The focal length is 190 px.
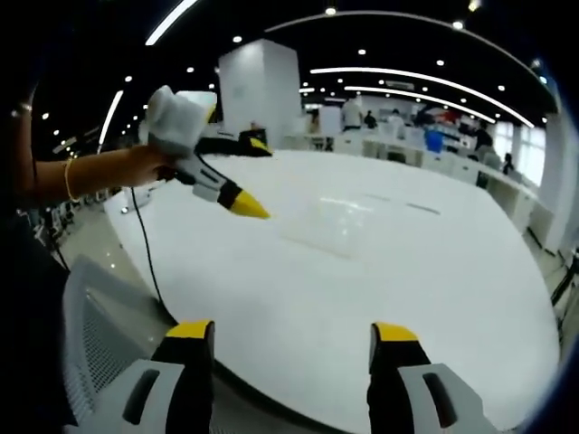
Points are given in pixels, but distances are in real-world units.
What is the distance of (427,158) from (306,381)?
252.5cm

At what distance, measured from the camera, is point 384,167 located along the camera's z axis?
0.874 metres

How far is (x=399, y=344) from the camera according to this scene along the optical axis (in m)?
0.072

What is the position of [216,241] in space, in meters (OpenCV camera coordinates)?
(-0.164, 0.020, 0.407)

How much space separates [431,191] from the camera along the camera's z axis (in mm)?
610

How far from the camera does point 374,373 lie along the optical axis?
0.222ft

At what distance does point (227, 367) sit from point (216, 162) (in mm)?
1283

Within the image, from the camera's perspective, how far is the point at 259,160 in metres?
1.096

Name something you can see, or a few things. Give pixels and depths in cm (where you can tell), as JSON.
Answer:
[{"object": "white pillar", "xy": [262, 90], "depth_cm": 220.8}, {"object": "grey mesh chair", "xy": [90, 363]}]

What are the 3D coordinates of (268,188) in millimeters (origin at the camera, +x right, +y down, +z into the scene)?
(-77, -155, 658)

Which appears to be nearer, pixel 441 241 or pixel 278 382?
pixel 278 382

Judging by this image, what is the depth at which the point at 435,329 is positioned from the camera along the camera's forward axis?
0.623 feet

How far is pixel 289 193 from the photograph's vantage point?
1.983 ft

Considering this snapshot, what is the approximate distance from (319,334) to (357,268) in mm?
143

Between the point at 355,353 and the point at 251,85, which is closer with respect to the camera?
the point at 355,353

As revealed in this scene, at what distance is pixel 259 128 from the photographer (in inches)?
98.34

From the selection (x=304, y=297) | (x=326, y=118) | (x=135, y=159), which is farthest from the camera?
(x=326, y=118)

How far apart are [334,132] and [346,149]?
327 millimetres
